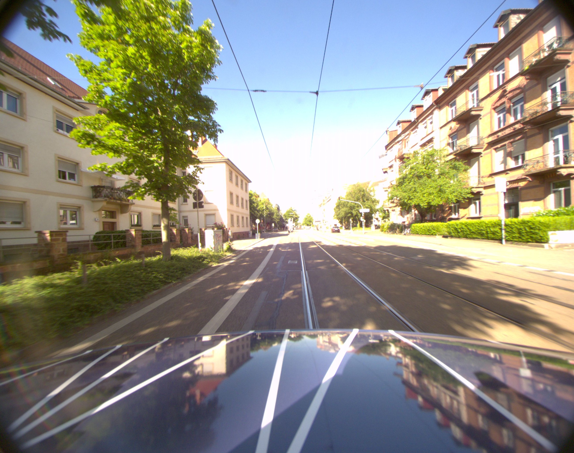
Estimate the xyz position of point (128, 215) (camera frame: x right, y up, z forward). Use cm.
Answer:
(-1396, 116, 1759)

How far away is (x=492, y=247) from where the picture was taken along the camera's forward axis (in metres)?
12.0

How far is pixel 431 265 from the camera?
803cm

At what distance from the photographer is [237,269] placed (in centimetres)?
847

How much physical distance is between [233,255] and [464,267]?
11.4 meters

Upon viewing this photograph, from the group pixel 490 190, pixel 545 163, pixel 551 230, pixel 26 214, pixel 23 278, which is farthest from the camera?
pixel 490 190

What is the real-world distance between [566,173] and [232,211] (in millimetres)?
28701

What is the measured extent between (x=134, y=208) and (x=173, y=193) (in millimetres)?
14413

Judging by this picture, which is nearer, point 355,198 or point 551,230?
point 551,230

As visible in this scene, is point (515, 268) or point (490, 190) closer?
point (515, 268)

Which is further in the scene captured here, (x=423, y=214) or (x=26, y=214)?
(x=423, y=214)

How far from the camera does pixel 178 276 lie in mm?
6650

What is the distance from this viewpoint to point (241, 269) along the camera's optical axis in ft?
28.0

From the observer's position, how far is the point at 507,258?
29.7 ft

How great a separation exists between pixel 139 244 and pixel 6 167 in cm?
758

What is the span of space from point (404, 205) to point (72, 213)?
2749 cm

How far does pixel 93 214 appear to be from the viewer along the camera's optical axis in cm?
1457

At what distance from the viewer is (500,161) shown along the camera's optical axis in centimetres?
1727

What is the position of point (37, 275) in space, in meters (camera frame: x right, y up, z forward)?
(-8.33, -1.55, 6.68)

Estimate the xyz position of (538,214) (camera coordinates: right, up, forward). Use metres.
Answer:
(18.01, 1.07, 14.53)

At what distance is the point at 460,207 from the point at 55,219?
33.8 m

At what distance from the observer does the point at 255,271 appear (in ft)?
25.7

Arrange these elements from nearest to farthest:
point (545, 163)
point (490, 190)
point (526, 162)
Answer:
point (545, 163), point (526, 162), point (490, 190)
